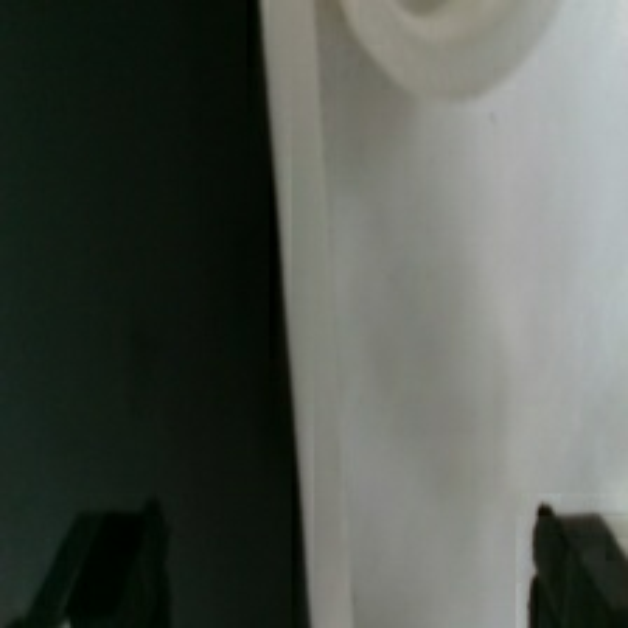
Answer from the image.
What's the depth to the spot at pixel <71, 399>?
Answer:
~4.0 inches
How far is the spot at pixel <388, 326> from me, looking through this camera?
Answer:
~3.7 inches
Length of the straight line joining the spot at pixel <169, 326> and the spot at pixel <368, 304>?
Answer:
~1.7 inches
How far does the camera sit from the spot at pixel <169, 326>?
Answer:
~3.9 inches
